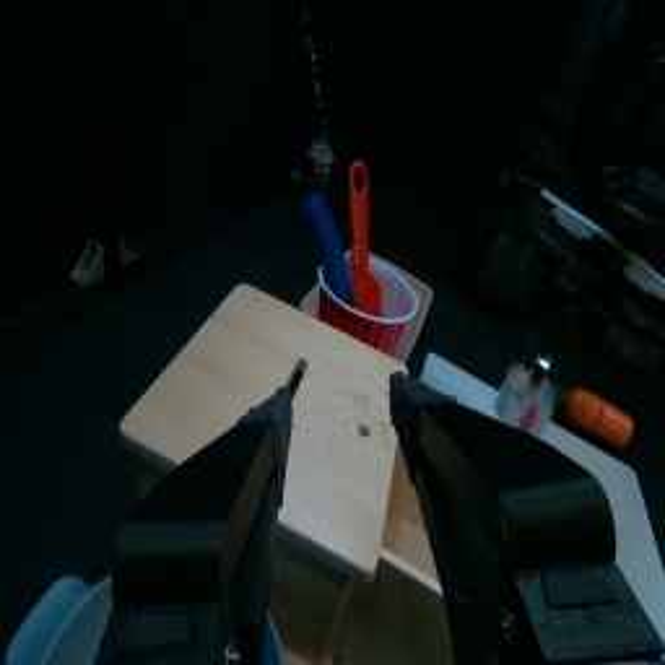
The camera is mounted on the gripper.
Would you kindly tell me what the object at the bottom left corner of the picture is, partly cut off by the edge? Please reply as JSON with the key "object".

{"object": "light blue container, partly out of view"}

Could you estimate how far the spot at pixel <268, 427> is from the camera? No need to be exact. Say it as you would aloud.

One hundred nine millimetres.

Which is the far one, the spot at pixel <211, 266> or the pale wooden box at <248, 390>?

The spot at pixel <211, 266>.

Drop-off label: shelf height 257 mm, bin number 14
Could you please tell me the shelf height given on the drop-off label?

It is 257 mm.

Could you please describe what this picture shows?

A gripper's two black jaws reach over a pale wooden box-like object in a dark space, with a red cup holding blue and orange-red utensils behind it, a white board with an orange item to the right, and part of a light blue container at the lower left.

